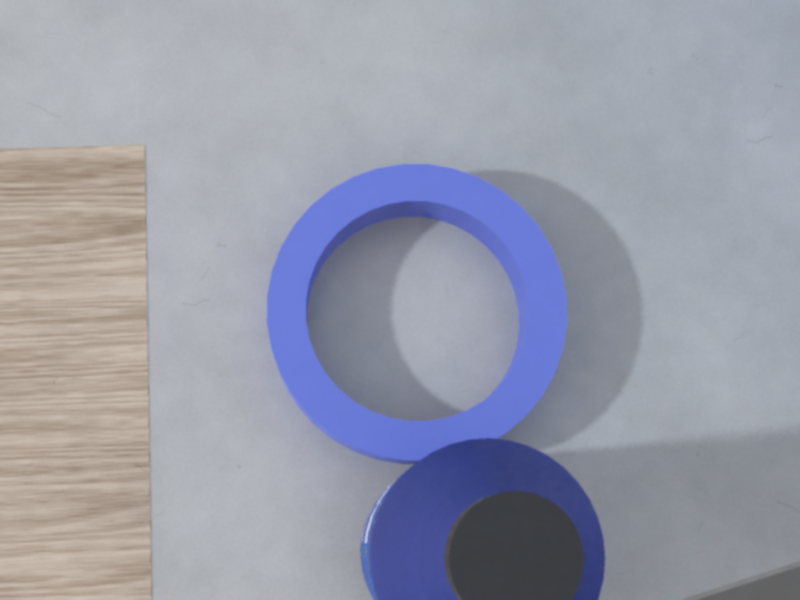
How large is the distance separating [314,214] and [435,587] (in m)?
0.176

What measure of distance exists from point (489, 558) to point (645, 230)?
22.4 cm

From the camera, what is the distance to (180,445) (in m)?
0.475

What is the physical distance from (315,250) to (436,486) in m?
0.144

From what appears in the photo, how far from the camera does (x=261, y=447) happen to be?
1.563 feet

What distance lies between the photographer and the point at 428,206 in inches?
18.77

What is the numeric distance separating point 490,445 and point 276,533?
0.141 m

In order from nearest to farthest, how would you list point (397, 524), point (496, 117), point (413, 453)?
1. point (397, 524)
2. point (413, 453)
3. point (496, 117)

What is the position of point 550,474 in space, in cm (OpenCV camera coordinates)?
(3.8, 4.5, 34.8)

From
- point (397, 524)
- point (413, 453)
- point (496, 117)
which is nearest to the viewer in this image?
point (397, 524)

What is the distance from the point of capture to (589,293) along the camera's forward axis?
19.37 inches

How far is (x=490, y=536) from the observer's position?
0.302 m

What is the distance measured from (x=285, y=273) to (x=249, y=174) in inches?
1.95

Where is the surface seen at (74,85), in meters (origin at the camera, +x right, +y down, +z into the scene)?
(-0.118, -0.078, 0.495)

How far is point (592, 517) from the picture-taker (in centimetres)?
35.3

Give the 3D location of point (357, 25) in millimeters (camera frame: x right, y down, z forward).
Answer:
(-16, -102, 505)

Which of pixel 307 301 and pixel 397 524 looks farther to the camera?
pixel 307 301

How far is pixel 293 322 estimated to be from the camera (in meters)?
0.460

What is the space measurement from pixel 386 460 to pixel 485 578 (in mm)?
173

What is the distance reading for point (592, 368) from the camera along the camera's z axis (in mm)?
487

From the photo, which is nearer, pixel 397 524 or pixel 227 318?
pixel 397 524

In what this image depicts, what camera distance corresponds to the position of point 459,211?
472 mm
